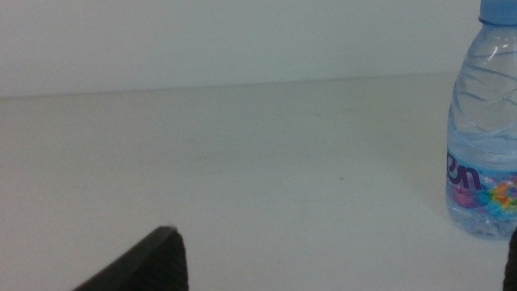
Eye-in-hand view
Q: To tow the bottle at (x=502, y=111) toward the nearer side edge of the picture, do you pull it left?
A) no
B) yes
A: A)
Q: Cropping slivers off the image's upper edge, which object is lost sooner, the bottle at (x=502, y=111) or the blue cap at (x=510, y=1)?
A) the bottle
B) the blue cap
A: B)
